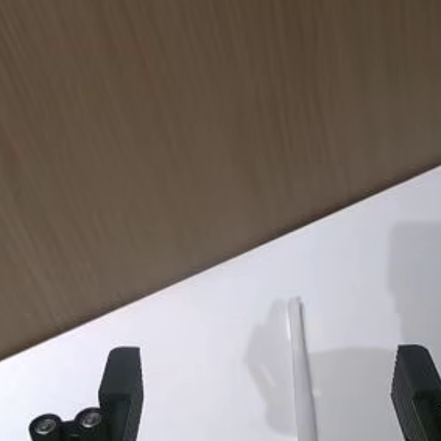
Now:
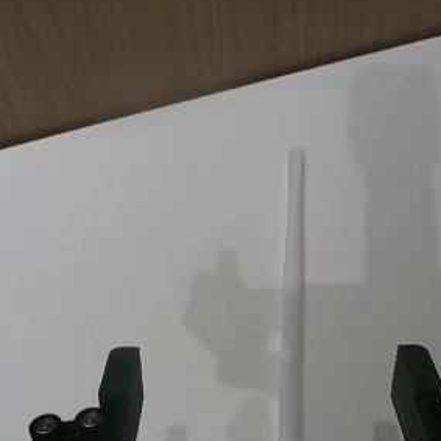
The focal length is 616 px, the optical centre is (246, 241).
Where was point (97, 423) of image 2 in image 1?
on the gripper
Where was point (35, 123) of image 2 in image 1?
[69, 316]
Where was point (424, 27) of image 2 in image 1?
[391, 176]
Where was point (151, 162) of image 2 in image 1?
[171, 332]
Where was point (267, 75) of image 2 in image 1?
[262, 241]
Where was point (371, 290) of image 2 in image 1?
[377, 409]
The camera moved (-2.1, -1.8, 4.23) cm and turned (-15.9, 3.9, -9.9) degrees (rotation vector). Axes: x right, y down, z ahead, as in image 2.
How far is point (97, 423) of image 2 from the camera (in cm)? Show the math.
Same point in image 1: it moves with the camera, so can't triangulate
Depth ~ 15.7 cm
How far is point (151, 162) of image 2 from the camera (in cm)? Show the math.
Same point in image 1: (171, 332)
Lens distortion: small
With the camera's turn undone = (171, 332) rotated by (15.9, -3.9, 9.9) degrees = (128, 143)
Disparity in x = 128 - 151 = -23 px
Pixels from centre = 128 - 246 = -118 px
Depth = (focal length * move right - pixels from centre * move ahead) / disparity = (616 * (-2.1) - (-118) * 4.23) / (-23) = (-1293.6 - (-499.14)) / (-23) = -794.46 / (-23) = 34.5 cm
